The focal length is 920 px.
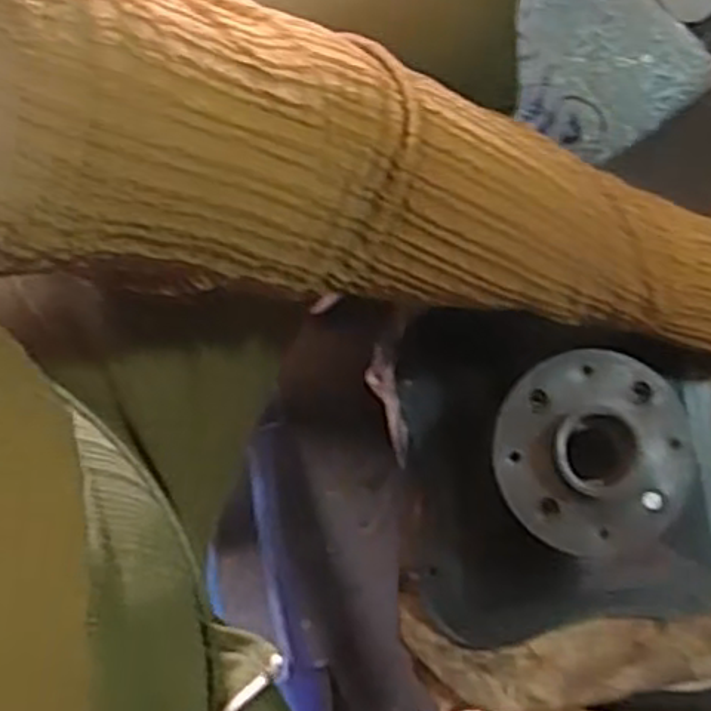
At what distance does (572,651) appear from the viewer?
50.4cm

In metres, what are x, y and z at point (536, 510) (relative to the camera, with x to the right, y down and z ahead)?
(0.089, 0.073, 0.450)

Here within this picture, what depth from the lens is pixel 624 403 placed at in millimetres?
451

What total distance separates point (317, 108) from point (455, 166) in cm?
6.7

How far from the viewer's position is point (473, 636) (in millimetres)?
512

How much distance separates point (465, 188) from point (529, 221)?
1.54 inches

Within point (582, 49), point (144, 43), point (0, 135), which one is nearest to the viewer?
point (0, 135)

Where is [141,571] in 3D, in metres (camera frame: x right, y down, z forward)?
(-0.080, 0.080, 0.377)

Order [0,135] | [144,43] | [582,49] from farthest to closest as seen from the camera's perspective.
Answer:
[582,49]
[144,43]
[0,135]

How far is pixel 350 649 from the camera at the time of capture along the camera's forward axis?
786 millimetres

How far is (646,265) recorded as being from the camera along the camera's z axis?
407mm

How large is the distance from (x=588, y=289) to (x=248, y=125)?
0.643 feet

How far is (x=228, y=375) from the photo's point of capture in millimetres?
426

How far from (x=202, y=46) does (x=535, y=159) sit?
0.156m

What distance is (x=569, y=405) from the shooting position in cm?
45.1

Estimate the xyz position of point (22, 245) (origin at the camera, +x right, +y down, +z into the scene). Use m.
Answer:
(-0.082, -0.029, 0.240)

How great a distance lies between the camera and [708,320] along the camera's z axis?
1.433 ft

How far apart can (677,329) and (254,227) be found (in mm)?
244

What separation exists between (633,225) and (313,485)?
47.3cm

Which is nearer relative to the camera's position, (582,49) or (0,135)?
(0,135)

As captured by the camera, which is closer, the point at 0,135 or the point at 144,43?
the point at 0,135

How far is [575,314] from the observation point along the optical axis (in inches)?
16.30
